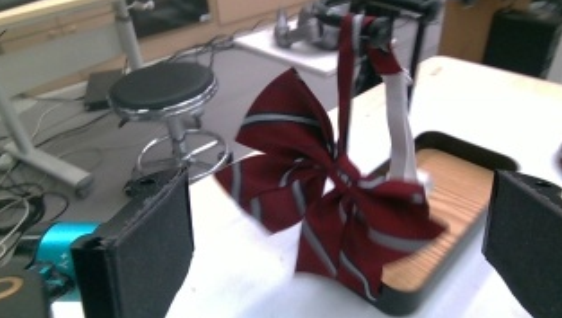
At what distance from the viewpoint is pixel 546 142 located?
42.0 centimetres

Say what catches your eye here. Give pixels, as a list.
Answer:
- striped bow tie (329, 191)

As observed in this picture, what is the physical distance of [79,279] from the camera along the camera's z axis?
0.217 ft

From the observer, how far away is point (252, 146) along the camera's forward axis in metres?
0.245

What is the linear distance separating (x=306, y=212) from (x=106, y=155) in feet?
5.216

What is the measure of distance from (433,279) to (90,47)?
179.3 cm

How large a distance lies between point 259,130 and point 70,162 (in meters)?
1.635

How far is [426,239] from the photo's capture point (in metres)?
0.216

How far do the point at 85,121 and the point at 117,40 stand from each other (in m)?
0.430

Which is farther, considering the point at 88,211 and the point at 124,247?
the point at 88,211

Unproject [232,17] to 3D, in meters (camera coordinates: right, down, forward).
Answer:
(-0.342, -1.008, 2.826)

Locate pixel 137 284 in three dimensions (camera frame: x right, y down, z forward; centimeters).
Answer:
(-2.6, 2.3, 7.2)

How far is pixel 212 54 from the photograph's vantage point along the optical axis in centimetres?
258.7

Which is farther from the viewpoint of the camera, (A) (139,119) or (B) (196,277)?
(A) (139,119)

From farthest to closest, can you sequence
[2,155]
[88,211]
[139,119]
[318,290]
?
1. [2,155]
2. [88,211]
3. [139,119]
4. [318,290]

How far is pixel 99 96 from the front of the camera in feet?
6.734

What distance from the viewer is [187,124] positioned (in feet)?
5.921

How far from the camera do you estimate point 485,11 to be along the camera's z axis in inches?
77.78
